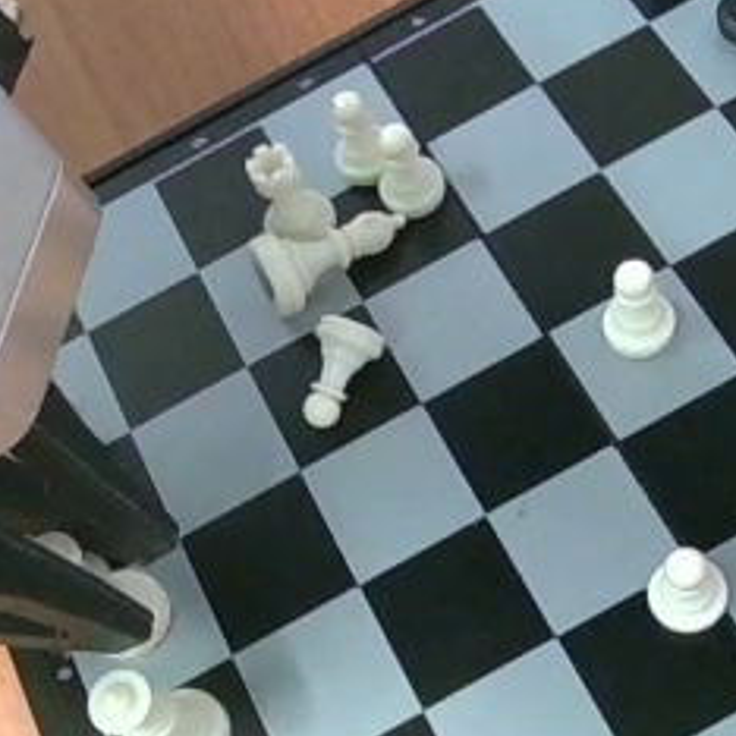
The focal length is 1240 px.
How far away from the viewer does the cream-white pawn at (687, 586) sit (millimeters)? 245 mm
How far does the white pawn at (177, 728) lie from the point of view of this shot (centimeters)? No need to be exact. 25 cm
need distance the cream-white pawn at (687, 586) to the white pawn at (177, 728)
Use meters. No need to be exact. 0.11 m
